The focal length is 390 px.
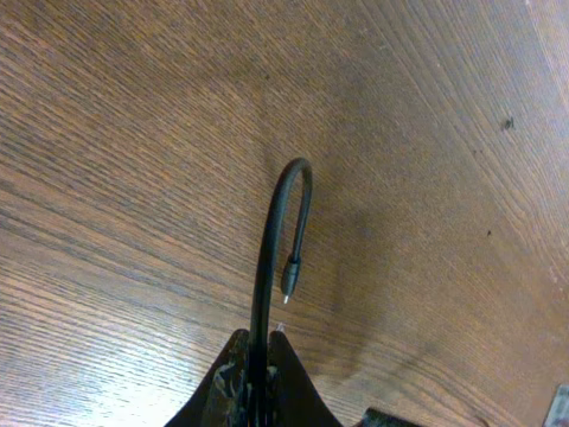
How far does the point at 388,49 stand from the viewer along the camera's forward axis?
0.665 ft

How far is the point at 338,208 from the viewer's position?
0.682 ft

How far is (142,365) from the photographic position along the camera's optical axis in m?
0.16

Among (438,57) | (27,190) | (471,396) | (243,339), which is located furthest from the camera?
(471,396)

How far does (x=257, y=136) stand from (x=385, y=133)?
8.1 centimetres

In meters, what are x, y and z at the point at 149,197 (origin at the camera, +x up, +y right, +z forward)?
(0.006, -0.053, 0.150)

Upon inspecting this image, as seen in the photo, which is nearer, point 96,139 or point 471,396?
point 96,139

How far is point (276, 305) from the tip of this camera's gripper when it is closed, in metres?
0.10

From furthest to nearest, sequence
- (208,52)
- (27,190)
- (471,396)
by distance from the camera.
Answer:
(471,396) → (208,52) → (27,190)

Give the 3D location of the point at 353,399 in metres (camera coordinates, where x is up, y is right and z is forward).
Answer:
(-0.122, 0.045, 0.254)

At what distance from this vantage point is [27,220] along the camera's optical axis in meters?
0.13

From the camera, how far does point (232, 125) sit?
0.16 m

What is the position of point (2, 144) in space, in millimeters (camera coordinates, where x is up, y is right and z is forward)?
(22, -91, 120)

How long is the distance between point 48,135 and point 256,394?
10.9 cm

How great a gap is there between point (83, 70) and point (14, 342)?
0.10 m

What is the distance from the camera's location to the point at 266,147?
6.87 inches

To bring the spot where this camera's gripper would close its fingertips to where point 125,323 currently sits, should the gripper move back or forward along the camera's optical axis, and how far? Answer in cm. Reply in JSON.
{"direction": "forward", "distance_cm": 6.1}

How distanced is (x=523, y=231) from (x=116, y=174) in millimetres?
329

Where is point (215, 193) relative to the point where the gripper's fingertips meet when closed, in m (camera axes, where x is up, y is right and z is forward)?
(0.042, -0.025, 0.071)

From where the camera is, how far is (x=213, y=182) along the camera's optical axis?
164 millimetres

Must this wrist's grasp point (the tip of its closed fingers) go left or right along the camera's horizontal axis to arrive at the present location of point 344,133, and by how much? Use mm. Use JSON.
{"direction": "right", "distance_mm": 36}

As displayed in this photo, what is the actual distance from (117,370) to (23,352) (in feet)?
0.12

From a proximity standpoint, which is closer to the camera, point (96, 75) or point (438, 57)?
point (96, 75)

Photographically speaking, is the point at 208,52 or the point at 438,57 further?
the point at 438,57

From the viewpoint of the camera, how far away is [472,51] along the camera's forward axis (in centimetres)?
24.1

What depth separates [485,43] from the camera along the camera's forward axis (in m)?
0.25

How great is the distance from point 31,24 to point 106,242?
7.7 cm
